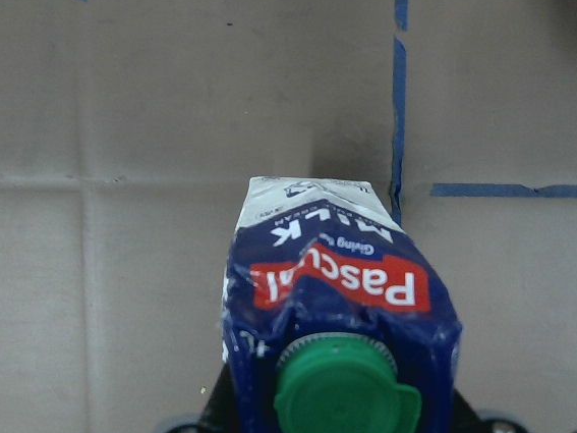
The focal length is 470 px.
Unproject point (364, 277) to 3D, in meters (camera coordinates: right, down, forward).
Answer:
(0.023, 0.018, 0.142)

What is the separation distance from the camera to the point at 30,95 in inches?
13.77

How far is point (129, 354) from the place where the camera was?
1.229 feet

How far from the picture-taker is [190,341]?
375mm

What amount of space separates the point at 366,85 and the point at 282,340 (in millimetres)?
272

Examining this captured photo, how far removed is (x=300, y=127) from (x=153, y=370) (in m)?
0.223

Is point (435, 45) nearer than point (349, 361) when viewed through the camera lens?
No

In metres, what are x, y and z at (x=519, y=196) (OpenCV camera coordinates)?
(0.182, -0.016, 0.371)

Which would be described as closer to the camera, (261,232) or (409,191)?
(261,232)

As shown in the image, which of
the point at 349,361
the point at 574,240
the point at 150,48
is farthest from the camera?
the point at 574,240

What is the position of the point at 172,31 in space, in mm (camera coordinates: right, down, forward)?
(-85, -136, 348)

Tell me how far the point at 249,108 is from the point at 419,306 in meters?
0.255

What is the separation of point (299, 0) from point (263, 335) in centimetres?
29.3

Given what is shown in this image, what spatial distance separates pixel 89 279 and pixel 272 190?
0.210 meters

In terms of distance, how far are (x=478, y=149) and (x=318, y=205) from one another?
0.751 ft

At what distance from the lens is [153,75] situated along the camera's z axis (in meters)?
0.351

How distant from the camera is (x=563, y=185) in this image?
1.220 feet

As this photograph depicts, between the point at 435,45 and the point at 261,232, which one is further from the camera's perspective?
the point at 435,45

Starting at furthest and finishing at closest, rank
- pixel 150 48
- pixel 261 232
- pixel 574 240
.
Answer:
pixel 574 240, pixel 150 48, pixel 261 232

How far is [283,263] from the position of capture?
15.2cm

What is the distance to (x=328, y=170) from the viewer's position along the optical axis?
0.363 meters

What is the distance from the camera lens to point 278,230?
175 mm

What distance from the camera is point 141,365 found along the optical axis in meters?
0.376
